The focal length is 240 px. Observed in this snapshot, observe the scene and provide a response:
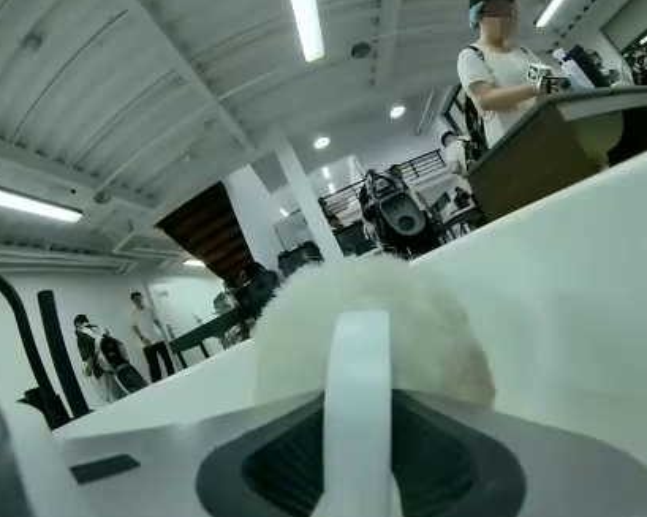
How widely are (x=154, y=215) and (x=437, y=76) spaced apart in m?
4.391

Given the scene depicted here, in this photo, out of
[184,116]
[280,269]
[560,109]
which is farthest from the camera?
[280,269]

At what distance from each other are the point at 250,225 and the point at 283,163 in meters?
0.990

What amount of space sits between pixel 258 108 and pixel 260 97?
15.9 centimetres

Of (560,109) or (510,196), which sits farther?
(510,196)

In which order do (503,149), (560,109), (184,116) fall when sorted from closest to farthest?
(560,109) → (503,149) → (184,116)

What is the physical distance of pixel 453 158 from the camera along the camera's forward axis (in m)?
1.986

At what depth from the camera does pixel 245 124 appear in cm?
272.7

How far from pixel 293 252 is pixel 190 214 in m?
1.903

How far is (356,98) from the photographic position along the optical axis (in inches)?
110.43

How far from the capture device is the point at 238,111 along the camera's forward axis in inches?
98.23

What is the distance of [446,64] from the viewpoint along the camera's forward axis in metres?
2.596

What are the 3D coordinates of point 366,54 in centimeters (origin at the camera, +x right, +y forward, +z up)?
(31.8, 189.6, 197.4)

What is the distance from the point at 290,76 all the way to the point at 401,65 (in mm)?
1438

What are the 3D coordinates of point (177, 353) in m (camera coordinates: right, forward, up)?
(-1.627, 2.375, -0.994)

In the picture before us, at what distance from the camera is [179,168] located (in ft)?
9.462

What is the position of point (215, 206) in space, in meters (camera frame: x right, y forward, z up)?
(-1.687, 3.654, 0.813)

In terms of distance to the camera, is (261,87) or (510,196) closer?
(510,196)

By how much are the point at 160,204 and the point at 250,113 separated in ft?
5.545

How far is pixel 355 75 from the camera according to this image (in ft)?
8.302

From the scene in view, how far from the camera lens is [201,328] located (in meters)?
2.328

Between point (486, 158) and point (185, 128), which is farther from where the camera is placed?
point (185, 128)

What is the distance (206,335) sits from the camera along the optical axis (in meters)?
2.318
